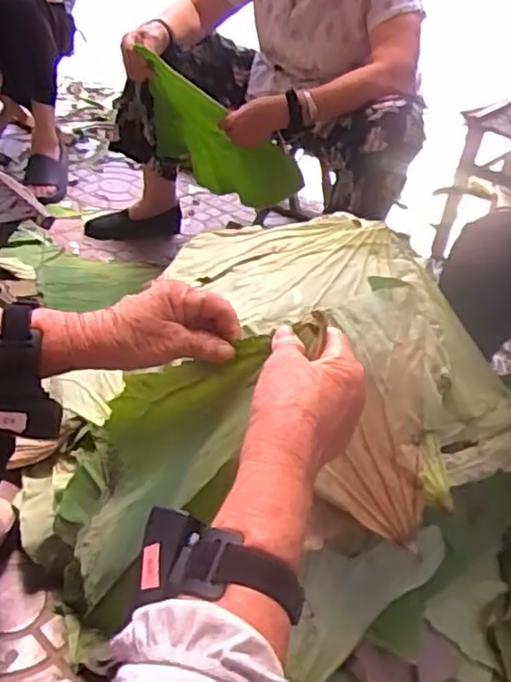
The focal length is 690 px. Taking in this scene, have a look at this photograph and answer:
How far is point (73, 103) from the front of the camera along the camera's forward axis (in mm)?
2374

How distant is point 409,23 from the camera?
124.8 cm

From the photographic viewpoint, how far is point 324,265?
0.93 meters

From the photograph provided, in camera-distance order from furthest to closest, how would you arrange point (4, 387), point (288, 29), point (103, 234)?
point (103, 234) → point (288, 29) → point (4, 387)

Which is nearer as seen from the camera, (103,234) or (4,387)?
(4,387)

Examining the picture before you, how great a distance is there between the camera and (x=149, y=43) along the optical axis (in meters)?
1.19

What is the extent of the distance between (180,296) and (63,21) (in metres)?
1.54

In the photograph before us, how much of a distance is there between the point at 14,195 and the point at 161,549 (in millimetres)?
892

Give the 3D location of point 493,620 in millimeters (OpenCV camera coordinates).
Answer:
(304, 356, 932)

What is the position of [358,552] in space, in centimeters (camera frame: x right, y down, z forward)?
(12.2, 24.8, 84.7)

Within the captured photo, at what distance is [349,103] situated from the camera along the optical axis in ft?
4.01

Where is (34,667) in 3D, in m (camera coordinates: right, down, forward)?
(-0.262, 0.382, 0.840)

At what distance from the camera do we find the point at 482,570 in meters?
0.94

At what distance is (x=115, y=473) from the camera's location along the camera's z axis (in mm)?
692

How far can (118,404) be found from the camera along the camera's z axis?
668mm

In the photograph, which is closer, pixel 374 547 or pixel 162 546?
pixel 162 546

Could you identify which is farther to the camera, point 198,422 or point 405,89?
point 405,89

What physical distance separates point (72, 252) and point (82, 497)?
2.709 ft

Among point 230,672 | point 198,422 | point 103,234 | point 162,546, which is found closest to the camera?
point 230,672

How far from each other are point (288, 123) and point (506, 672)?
3.009 ft

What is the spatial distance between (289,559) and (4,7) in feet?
5.23

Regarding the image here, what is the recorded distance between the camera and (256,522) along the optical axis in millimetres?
377

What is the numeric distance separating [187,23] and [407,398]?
100.9cm
